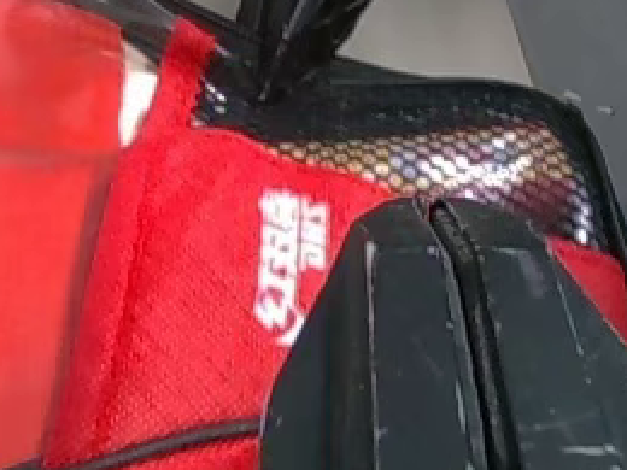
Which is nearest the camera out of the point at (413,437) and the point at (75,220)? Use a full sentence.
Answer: Between the point at (413,437) and the point at (75,220), the lens is nearest to the point at (413,437).
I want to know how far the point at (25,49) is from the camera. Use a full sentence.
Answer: From the look of it, the point at (25,49) is 250 millimetres from the camera.
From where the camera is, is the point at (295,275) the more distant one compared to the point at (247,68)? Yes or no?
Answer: No
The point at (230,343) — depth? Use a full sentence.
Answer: The image puts the point at (230,343) at a depth of 198 millimetres.
